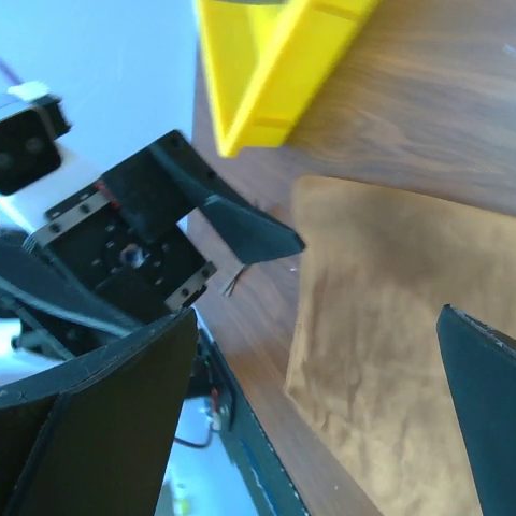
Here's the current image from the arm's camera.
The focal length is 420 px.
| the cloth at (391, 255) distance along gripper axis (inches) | 4.6 |
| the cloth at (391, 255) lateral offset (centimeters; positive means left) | -5.2 |
